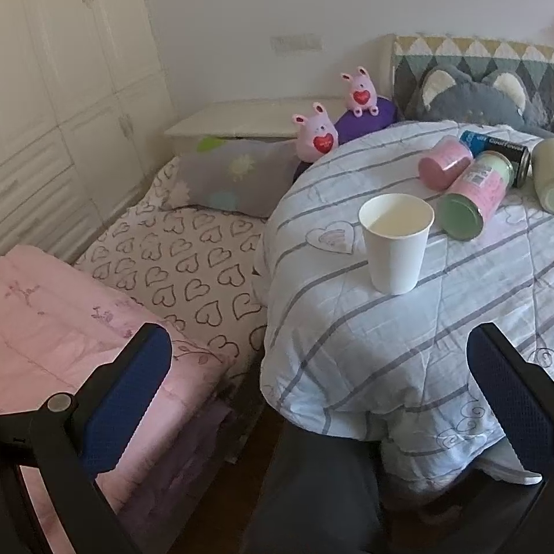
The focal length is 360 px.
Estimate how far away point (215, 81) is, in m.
1.835
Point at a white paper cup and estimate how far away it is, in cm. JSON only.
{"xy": [396, 243], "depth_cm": 31.5}
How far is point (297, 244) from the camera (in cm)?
45.8
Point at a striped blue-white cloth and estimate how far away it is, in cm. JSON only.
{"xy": [528, 300], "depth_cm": 32.5}
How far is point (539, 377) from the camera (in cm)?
7.3
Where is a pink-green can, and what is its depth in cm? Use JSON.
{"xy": [477, 194], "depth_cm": 39.3}
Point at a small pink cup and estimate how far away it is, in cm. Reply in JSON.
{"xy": [444, 164], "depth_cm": 48.3}
